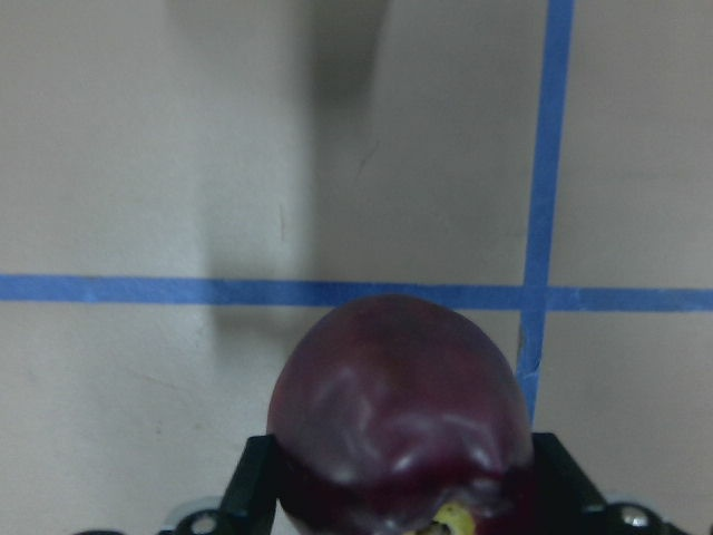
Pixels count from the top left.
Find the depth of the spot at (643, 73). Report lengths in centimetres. Around 19.3 centimetres
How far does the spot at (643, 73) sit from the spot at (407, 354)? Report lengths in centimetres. Around 14.9 centimetres
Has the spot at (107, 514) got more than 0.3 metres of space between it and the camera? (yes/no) No
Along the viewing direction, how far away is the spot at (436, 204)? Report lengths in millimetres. Around 194 millimetres
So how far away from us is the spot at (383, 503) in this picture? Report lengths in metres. Around 0.115 metres
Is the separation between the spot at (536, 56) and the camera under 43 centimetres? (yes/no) Yes
